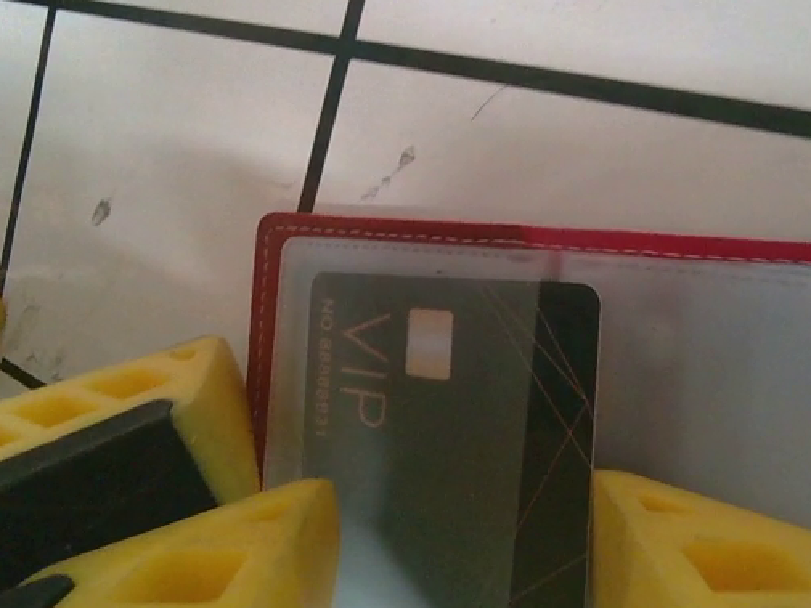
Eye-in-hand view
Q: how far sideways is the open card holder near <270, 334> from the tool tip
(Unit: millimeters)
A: 36 mm to the left
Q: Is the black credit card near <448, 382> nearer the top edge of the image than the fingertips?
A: yes
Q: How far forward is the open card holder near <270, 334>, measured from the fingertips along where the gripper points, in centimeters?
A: 3.6 cm
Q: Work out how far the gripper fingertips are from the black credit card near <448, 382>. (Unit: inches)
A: 0.8 in
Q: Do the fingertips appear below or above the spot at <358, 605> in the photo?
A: above
